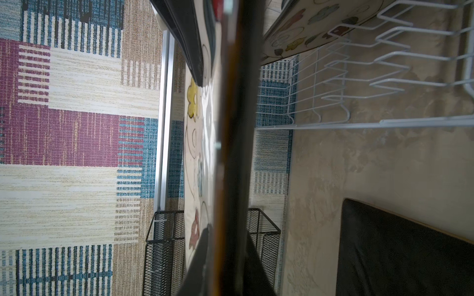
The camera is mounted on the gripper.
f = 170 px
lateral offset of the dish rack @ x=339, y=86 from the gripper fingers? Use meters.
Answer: Right by 0.231 meters.
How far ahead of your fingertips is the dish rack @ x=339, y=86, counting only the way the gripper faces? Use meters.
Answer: About 0.296 meters.
